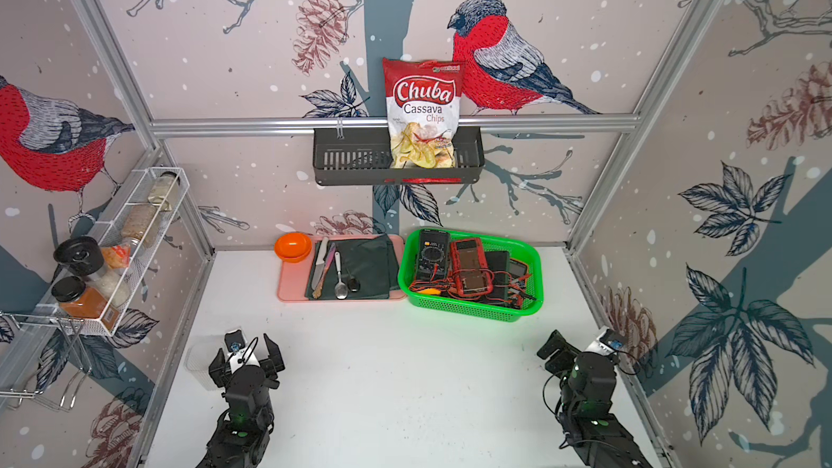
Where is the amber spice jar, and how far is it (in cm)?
(75, 299), 60.4 cm
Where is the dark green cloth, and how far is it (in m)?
(371, 260), 1.183 m
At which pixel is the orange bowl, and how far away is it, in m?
(290, 247), 1.179 m
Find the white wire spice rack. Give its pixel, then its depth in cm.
(94, 290), 63.5 cm
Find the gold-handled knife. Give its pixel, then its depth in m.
(320, 268), 1.173 m
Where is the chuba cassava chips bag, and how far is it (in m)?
(421, 98), 0.828 m
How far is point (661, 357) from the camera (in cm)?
91.1
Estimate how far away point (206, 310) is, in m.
1.087
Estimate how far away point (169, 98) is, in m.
0.916
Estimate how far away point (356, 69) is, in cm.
88.5
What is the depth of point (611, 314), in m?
1.102
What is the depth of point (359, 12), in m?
0.801
